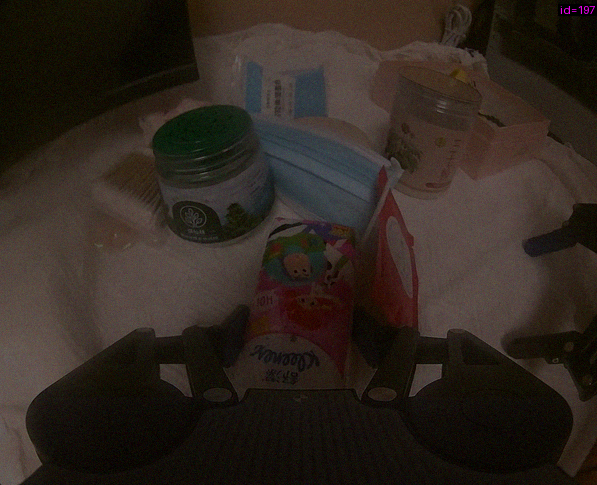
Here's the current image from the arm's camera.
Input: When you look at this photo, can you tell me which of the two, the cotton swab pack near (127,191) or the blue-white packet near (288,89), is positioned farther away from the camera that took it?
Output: blue-white packet
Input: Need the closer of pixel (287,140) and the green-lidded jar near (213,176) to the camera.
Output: green-lidded jar near (213,176)
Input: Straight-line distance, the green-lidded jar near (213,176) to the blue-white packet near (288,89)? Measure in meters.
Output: 0.173
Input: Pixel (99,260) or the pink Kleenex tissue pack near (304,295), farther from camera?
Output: pixel (99,260)
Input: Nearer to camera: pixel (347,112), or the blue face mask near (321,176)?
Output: blue face mask near (321,176)
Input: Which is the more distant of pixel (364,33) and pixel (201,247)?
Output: pixel (364,33)
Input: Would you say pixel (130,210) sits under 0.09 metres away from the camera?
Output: no
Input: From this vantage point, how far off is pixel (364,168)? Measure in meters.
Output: 0.194
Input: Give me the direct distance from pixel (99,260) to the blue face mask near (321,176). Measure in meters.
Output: 0.195
